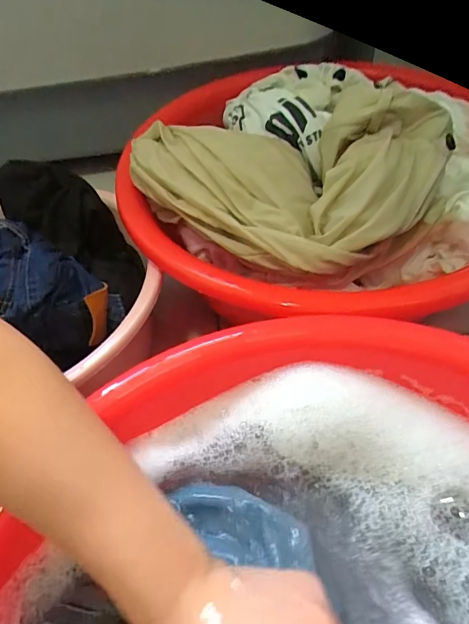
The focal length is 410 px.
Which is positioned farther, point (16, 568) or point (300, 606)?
point (16, 568)

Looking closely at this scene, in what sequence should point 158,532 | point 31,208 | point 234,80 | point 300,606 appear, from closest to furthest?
point 300,606, point 158,532, point 31,208, point 234,80

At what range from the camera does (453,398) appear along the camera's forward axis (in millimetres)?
337

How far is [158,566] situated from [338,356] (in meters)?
0.21

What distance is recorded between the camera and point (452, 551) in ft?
0.96

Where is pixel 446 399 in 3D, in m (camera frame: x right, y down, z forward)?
(0.174, 0.072, 0.340)

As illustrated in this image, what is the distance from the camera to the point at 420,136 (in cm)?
42.1

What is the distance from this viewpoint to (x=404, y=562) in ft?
0.95

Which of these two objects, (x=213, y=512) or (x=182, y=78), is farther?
(x=182, y=78)

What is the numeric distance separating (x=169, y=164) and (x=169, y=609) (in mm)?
397

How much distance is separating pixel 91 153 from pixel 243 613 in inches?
30.06

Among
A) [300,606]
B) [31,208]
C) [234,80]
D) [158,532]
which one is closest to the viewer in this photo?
[300,606]

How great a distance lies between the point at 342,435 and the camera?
32.3 cm

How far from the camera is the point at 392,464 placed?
0.32 m

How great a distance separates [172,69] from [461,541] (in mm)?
709

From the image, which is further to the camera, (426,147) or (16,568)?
(426,147)

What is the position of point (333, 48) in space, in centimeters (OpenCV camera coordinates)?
(17.4, -46.2, 72.6)

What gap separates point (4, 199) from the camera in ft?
1.68

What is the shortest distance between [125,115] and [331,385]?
1.943 ft

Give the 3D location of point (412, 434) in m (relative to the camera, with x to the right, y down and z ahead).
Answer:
(0.138, 0.095, 0.321)

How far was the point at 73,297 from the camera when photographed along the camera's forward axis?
1.267ft

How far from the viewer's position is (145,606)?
0.21 metres

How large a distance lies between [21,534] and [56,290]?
0.20 meters
